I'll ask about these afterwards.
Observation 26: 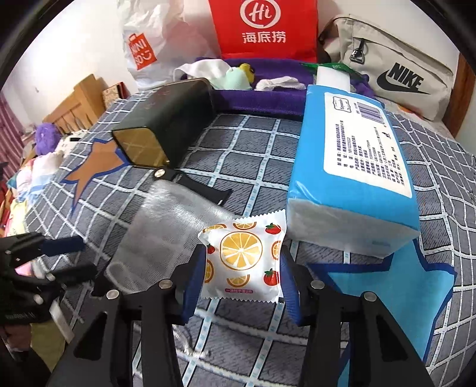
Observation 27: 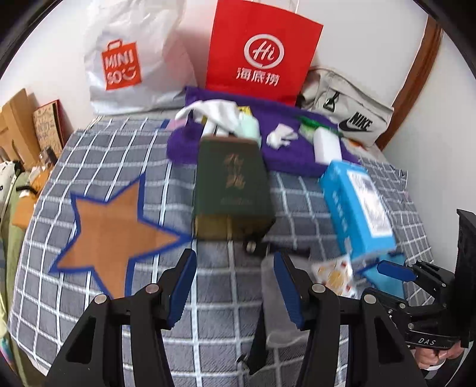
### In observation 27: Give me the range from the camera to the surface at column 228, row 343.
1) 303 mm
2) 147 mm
2)

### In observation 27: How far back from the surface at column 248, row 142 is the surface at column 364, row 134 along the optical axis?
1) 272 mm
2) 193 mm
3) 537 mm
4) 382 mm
2)

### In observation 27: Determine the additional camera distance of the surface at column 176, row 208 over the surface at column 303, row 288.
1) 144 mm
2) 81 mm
1)

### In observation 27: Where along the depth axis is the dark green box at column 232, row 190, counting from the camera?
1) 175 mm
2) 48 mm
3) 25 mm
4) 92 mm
1)

